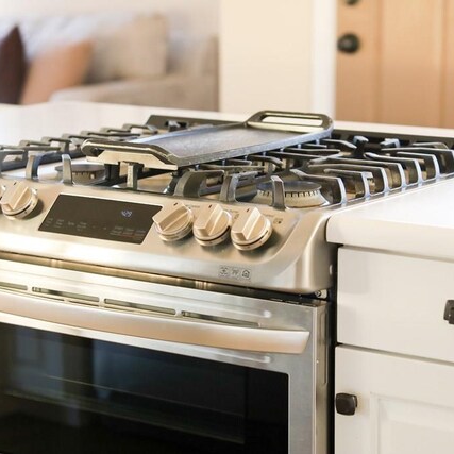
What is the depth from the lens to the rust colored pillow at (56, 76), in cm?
454.3
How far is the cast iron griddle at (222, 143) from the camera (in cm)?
156.0
